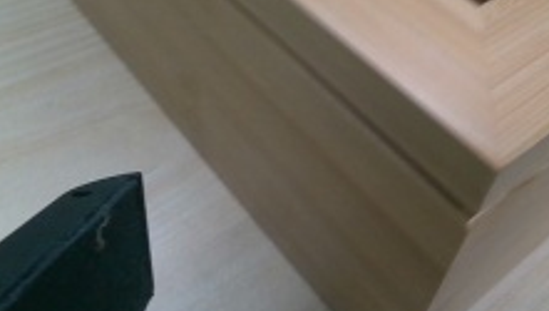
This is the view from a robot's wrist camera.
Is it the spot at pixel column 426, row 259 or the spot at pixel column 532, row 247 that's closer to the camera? The spot at pixel column 426, row 259 and the spot at pixel column 532, row 247 differ in depth, and the closer of them is the spot at pixel column 426, row 259.
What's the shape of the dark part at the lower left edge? Blocky and angular, with flat faces
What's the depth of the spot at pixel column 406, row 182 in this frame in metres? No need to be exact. The camera's distance to the spot at pixel column 406, row 182 comes out to 0.08 meters.
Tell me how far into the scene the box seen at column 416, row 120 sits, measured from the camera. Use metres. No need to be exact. The picture puts the box seen at column 416, row 120 at a depth of 0.07 meters.
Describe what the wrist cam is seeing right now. A close-up, slightly blurry view of a wooden box-like object with a groove running along its side, sitting on a pale wood-grain surface. A dark gripper finger pokes in at the lower left.
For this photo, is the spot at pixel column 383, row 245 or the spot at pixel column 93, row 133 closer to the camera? Of the spot at pixel column 383, row 245 and the spot at pixel column 93, row 133, nearest the camera position is the spot at pixel column 383, row 245.
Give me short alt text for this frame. Gripper finger near a wooden box corner
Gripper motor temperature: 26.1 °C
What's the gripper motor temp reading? 26.1 °C
